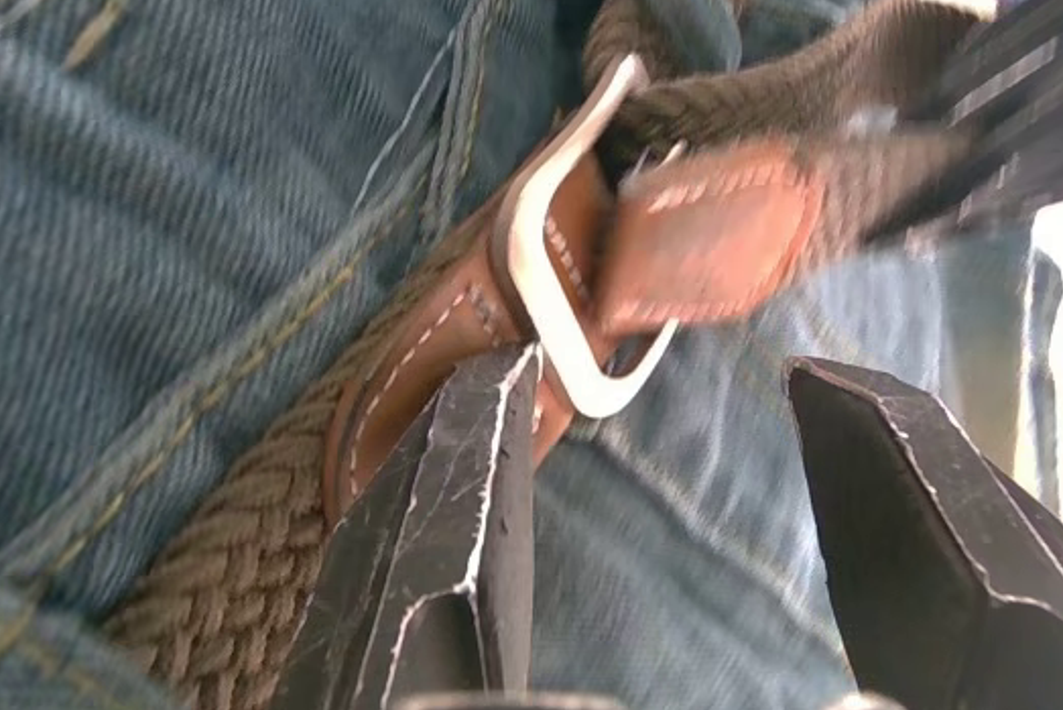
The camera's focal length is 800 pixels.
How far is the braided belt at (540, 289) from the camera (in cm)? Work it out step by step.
True size: about 13.3 cm
Opposite edges: (132, 650), (833, 31)
Size in the image = sqrt((833 - 132)^2 + (650 - 31)^2) = 935 px
Depth = focal length * true size / size in the image = 800 * 13.3 / 935 = 11.4 cm
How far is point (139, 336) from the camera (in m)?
0.080
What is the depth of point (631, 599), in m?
0.132
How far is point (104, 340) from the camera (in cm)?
7.8
